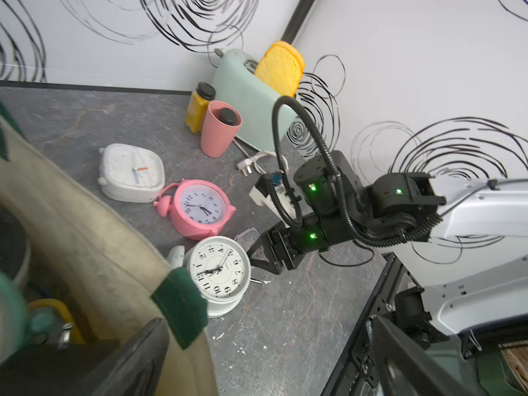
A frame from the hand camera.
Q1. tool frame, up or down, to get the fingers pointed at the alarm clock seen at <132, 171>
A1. In the gripper's own frame, pointing straight at the alarm clock seen at <132, 171> requires the gripper to move down.

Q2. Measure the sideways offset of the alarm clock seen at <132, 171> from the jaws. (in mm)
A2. Looks like 234 mm to the left.

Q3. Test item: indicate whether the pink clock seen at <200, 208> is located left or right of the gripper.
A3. Left, no doubt.

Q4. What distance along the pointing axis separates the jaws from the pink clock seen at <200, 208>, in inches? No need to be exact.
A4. Roughly 12 in ahead of the tips.

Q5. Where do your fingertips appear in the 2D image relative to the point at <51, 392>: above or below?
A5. The fingertips appear above the point at <51, 392> in the 2D image.

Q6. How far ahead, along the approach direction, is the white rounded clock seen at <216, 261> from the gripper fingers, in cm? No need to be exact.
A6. Around 21 cm forward.

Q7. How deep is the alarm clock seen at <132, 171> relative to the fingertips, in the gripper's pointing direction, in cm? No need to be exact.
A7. That'd be 30 cm.

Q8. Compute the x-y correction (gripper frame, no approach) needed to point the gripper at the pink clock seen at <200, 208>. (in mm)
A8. In the tool frame, pointing the fingers straight at the pink clock seen at <200, 208> calls for a shift of 130 mm to the left and 113 mm down.

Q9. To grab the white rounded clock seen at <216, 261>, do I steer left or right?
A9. For the white rounded clock seen at <216, 261>, it's left.

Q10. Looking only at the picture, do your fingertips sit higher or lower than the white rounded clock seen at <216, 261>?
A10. In the picture, the fingertips appear lower than the white rounded clock seen at <216, 261>.

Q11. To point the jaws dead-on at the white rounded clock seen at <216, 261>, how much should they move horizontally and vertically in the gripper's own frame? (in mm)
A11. To center the white rounded clock seen at <216, 261> on the tool axis, the gripper moves 86 mm to the left and 155 mm down.

